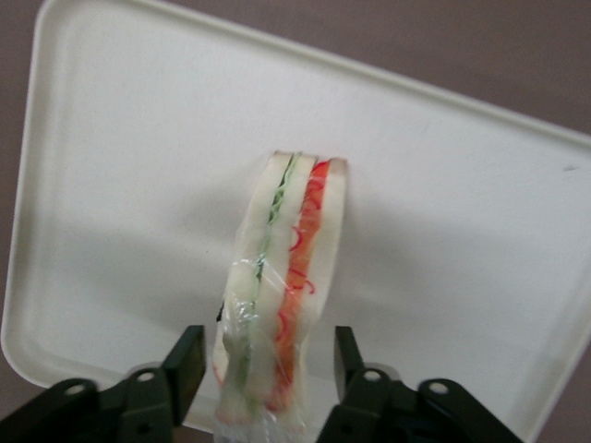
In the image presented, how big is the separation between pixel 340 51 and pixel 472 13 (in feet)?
0.253

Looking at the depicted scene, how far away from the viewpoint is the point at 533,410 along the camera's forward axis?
25.7 centimetres

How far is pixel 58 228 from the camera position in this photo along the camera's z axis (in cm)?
23.9

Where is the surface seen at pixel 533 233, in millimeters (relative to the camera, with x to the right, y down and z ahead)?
(151, 4, 229)

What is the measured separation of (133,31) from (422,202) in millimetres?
203

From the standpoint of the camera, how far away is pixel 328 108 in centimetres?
21.6

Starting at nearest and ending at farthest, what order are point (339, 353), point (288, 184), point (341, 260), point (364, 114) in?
point (339, 353) → point (288, 184) → point (364, 114) → point (341, 260)

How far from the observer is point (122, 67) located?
0.215 m

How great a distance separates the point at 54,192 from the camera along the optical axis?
0.766 ft

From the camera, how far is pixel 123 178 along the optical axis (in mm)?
230

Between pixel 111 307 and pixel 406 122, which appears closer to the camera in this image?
pixel 406 122

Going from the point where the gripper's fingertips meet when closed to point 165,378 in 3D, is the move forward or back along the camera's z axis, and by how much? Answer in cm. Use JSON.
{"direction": "back", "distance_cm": 4.8}

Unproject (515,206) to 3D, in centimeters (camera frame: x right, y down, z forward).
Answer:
(13.8, -1.3, 22.6)

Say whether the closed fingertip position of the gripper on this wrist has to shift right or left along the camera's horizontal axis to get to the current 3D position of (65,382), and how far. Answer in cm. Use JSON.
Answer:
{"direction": "left", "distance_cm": 5.8}

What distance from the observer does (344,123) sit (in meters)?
0.218

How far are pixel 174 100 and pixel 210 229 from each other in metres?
0.083

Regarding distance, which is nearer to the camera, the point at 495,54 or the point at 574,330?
the point at 495,54

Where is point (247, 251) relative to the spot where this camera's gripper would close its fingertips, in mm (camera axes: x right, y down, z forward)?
(-12, -40, 6)

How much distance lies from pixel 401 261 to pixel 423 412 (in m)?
0.142

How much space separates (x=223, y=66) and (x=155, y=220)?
10.6cm

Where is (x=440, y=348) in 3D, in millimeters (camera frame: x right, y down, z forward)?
(99, 85, 249)

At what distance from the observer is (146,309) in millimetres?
250

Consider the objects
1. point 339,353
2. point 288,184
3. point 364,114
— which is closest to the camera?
point 339,353

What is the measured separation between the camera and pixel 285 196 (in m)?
0.189

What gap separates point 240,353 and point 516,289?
0.190m

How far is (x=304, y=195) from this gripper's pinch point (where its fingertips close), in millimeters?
75
